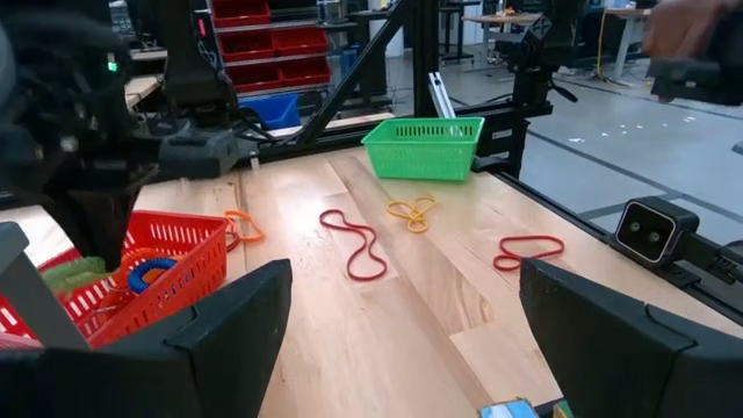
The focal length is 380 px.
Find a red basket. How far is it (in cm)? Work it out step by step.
Position in the image: (295, 41)
Edge pixels: (274, 43), (327, 39)
Apparent size = √((327 - 274)² + (43 - 39)²) = 53 px
True size ≈ 48.8 cm
Distance from the camera = focal length × true size / apparent size = 380 × 48.8 / 53 = 349.9 cm
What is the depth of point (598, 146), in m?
2.77
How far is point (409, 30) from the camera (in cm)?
60.1
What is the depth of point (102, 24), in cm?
20.6
